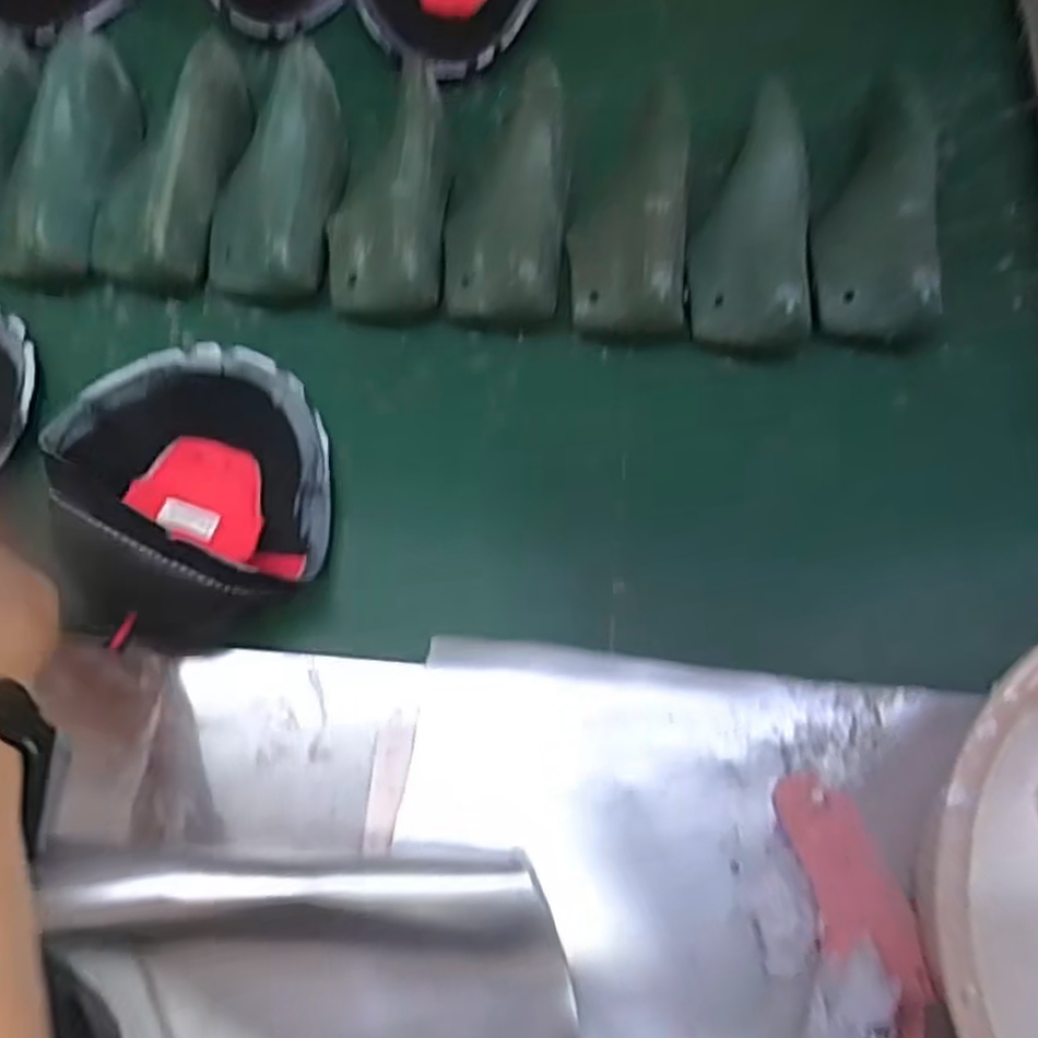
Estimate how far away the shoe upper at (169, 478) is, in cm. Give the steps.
Edge pixels: (183, 347), (183, 651)
Real span: about 20.1 cm
Span in the image = 651 - 347 = 304 px
Focal length: about 830 px
Depth = focal length * real span / span in the image = 830 * 20.1 / 304 = 54.9 cm
